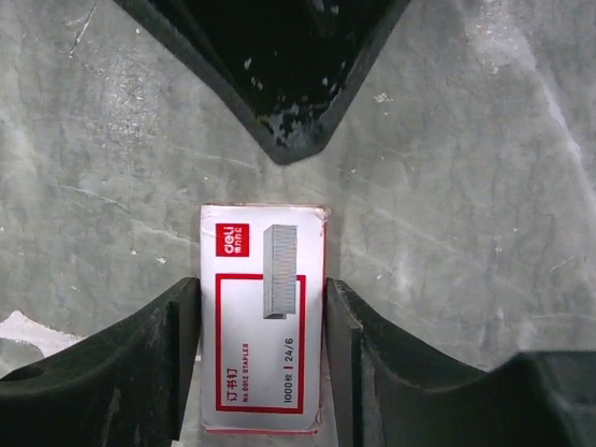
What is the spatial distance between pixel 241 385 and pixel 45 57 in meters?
0.121

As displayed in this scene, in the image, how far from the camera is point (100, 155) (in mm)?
150

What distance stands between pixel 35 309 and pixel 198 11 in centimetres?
12.4

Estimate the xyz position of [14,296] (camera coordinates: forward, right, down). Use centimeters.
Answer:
(15.4, -9.7, 2.5)

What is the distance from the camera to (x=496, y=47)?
0.148m

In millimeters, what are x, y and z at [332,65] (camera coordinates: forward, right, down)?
(90, 7, -30)

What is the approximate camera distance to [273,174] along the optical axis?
15.1cm

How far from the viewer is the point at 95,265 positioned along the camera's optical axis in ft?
0.502

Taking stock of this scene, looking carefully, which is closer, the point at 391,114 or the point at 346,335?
the point at 346,335

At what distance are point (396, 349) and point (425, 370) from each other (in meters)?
0.014

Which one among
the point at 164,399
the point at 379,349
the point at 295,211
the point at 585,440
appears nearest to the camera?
the point at 585,440

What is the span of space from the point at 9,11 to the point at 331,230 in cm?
12.5

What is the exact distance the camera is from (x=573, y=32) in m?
0.147

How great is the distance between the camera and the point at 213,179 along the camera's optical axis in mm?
151

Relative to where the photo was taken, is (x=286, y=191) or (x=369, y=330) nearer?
(x=369, y=330)

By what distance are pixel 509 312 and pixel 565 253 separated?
1.02 inches

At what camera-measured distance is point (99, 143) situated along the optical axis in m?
0.150

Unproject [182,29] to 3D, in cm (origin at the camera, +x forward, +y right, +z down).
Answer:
(7.7, -1.9, -3.2)

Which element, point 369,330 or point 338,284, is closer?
point 369,330

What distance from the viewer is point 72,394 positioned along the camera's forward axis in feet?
0.199

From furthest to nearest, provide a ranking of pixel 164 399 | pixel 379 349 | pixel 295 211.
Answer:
pixel 295 211 → pixel 164 399 → pixel 379 349

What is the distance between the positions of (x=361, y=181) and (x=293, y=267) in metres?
0.037

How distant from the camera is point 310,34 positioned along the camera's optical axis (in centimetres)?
8.6
